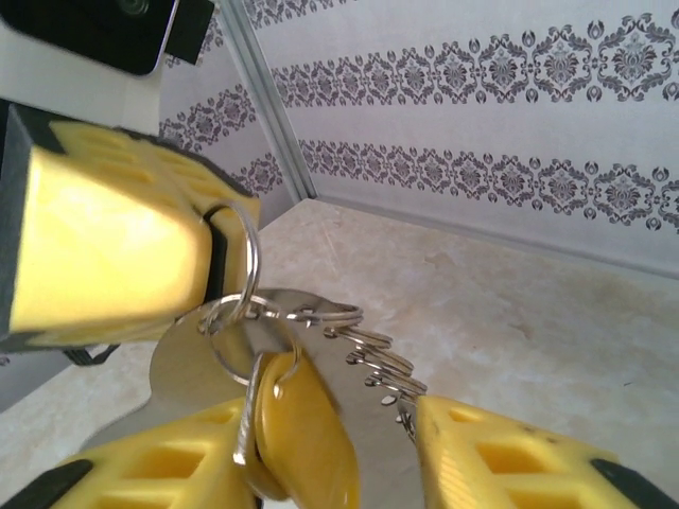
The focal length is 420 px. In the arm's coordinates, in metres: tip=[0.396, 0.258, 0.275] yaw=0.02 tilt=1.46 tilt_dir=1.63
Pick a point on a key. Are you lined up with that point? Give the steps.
Key: at (302, 446)
Going straight down, the gripper lands at: (342, 416)
Offset right in the picture ≈ -0.005 m
Offset up in the picture ≈ -0.012 m
Picture right, in the arm's axes = (cos(yaw), sin(yaw)) = (cos(0.02), sin(0.02)) = (1.000, 0.020)
Picture up, in the arm's axes = (-sin(yaw), cos(yaw)) = (-0.020, 1.000)
Move = offset right · picture right + offset up · picture up = -0.005 · (1.000, 0.020) + (-0.012) · (-0.020, 1.000) = (-0.005, -0.012) m
Target = tip + move = (0.396, 0.258) + (-0.005, -0.012) = (0.391, 0.246) m
Distance to move = √((-0.005)² + (-0.012)²) = 0.013 m
Lined up (within 0.02 m)? 0.013 < 0.02, so yes
